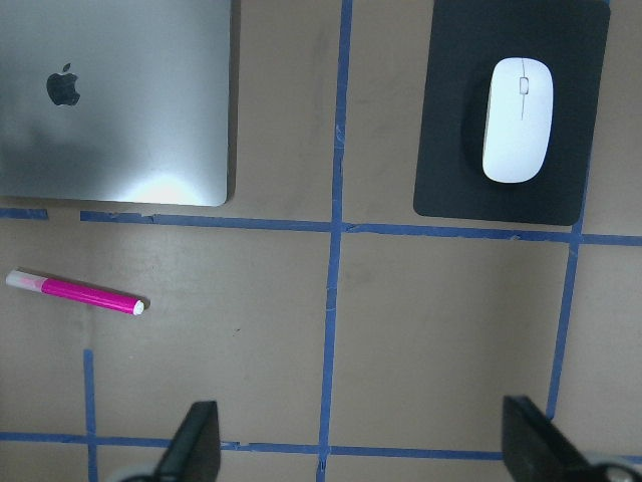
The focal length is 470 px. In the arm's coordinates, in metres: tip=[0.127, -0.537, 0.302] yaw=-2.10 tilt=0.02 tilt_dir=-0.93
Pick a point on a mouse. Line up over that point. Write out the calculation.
Mouse: at (520, 95)
Spot straight below the gripper: (334, 269)
Gap right in the image ≈ 0.169 m
Gap up in the image ≈ 0.159 m
Image right, in the arm's axes = (cos(yaw), sin(yaw)) = (cos(-2.10), sin(-2.10)) = (-0.505, -0.863)
Image up, in the arm's axes = (-sin(yaw), cos(yaw)) = (0.863, -0.505)
Move = gap right × image right + gap up × image up = 0.169 × (-0.505, -0.863) + 0.159 × (0.863, -0.505) = (0.052, -0.226) m
Target = tip + move = (0.127, -0.537) + (0.052, -0.226) = (0.179, -0.763) m
Length of the move = √(0.052² + (-0.226)²) = 0.232 m
Lined up before the move (within 0.02 m)? 0.232 ≥ 0.02, so no
